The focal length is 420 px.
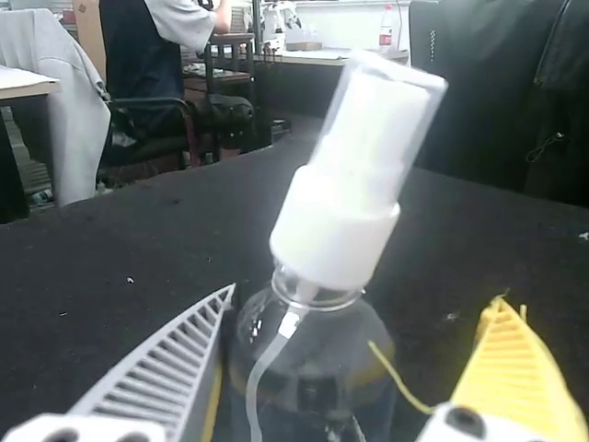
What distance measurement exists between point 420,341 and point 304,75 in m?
2.183

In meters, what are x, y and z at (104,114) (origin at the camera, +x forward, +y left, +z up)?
(1.720, 0.736, 0.415)

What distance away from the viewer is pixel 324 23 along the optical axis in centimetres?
267.0

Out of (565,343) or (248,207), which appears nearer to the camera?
(565,343)

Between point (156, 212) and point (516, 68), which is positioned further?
point (516, 68)

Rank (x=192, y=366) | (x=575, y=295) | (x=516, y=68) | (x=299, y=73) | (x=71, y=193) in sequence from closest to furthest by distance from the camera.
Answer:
1. (x=192, y=366)
2. (x=575, y=295)
3. (x=516, y=68)
4. (x=71, y=193)
5. (x=299, y=73)

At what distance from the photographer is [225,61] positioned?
238.5 centimetres

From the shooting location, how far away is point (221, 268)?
0.302m

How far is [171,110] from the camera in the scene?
6.334ft

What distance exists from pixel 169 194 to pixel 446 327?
28.8 cm

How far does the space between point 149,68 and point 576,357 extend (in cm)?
190.3

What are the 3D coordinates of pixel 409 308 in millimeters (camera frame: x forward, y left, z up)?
(261, -77, -57)

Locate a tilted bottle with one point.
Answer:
(309, 368)

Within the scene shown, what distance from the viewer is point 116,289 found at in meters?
0.280

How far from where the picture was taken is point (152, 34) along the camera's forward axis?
1.783 m

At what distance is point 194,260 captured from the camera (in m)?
0.312

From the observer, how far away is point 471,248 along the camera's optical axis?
326 millimetres

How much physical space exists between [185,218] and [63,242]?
97 mm
